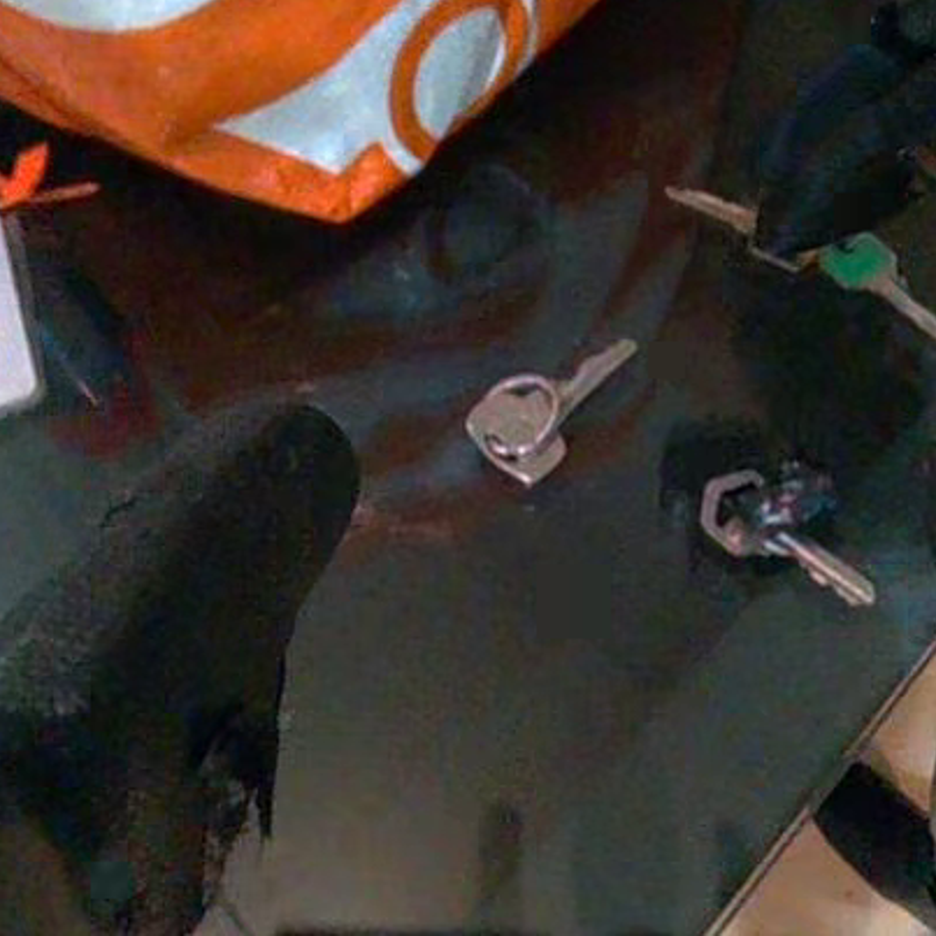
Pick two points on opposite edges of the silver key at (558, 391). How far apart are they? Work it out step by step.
True size ≈ 4.4 cm
Opposite edges: (489, 461), (599, 351)
Apparent size = sqrt((599 - 489)^2 + (461 - 351)^2) = 156 px
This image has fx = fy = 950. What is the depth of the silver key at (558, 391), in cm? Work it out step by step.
Depth = focal length * true size / apparent size = 950 * 4.4 / 156 = 26.8 cm
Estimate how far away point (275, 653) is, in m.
0.08
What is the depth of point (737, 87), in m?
0.32
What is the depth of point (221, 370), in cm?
27.2
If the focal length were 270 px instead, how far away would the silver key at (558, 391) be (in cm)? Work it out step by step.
Depth = focal length * true size / apparent size = 270 * 4.4 / 156 = 7.6 cm
